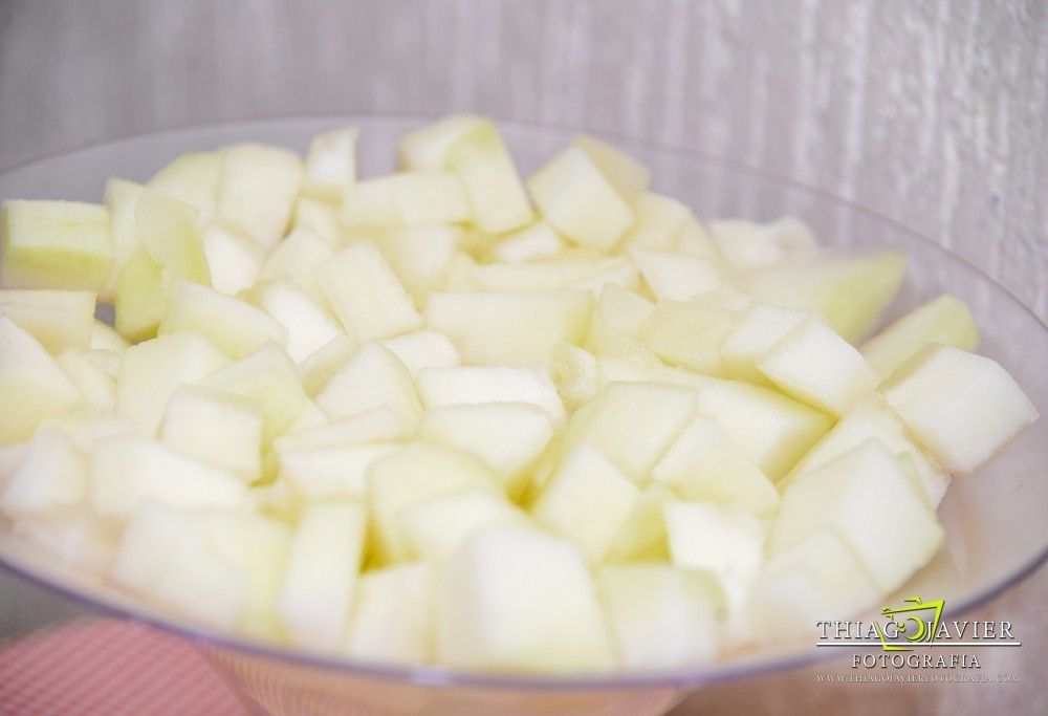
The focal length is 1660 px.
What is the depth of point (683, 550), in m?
0.282
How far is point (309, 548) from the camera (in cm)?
26.7
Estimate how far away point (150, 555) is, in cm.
26.4
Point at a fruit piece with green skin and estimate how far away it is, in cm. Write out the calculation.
Position in the image: (520, 606)
Edge pixels: (438, 581), (610, 635)
Span in the image = sqrt((610 - 438)**2 + (635 - 581)**2) = 180 px
Physical span ~ 2.7 cm
Depth = focal length * physical span / span in the image = 1660 * 2.7 / 180 = 24.9 cm
